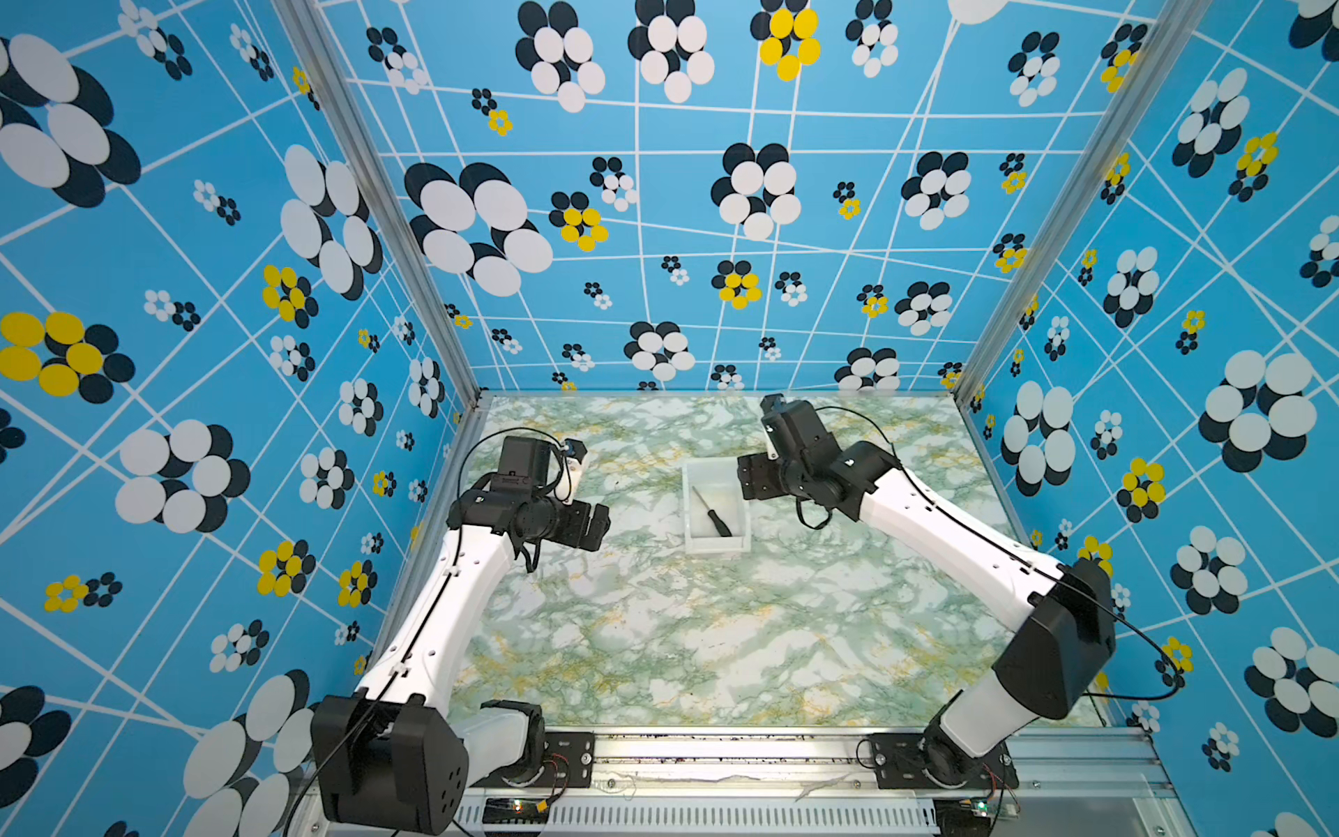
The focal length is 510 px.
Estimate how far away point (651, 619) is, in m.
0.890
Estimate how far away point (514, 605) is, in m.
0.910
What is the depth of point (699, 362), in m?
1.221
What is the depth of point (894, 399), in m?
1.215
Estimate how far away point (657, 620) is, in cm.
88.8
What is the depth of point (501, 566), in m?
0.534
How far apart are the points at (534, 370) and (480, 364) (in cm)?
12.3
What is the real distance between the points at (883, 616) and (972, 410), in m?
0.616
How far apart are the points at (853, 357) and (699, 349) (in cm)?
35.9
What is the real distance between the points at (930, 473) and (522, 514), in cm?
86.4
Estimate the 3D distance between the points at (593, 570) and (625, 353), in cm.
50.0
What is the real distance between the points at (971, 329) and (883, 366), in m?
0.193
